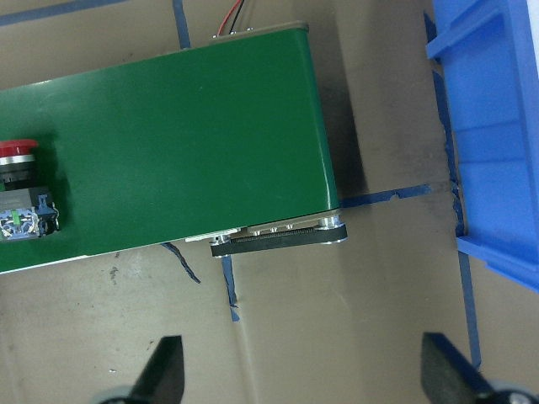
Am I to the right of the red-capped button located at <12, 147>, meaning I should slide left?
yep
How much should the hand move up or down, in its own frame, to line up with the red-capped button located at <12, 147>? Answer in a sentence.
In the gripper frame, the vertical correction needed to align with the red-capped button located at <12, 147> is 88 mm up.
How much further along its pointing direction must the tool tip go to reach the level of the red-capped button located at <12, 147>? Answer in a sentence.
Depth-wise, along the approach, the red-capped button located at <12, 147> lies in front of the fingers by 156 mm.
